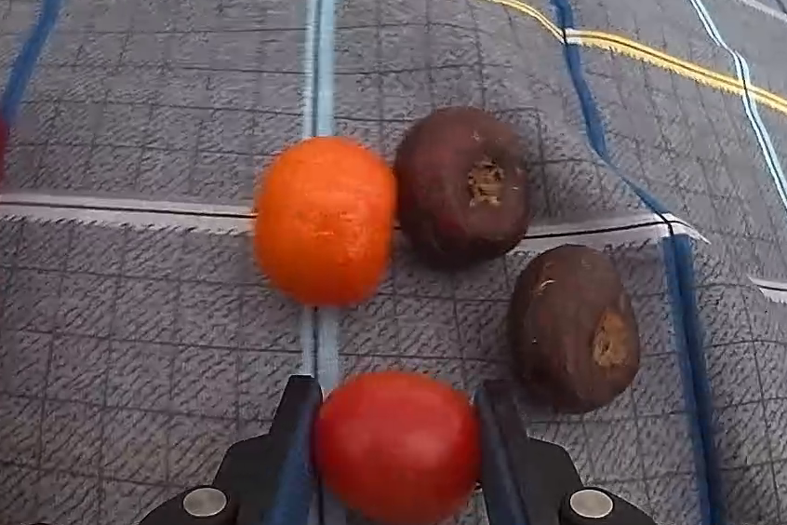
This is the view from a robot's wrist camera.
Q1. From the camera's point of view, is the dark wrinkled fruit @ <570, 318> or the red tomato @ <394, 436> farther away?
A1. The dark wrinkled fruit

Q2. What's the distance from my viewpoint to the small orange fruit @ <327, 196> (cm)?
A2. Roughly 11.6 centimetres

Q3. What would you say the width of the small orange fruit @ <327, 196> is (cm)?
A3. Roughly 2.9 centimetres

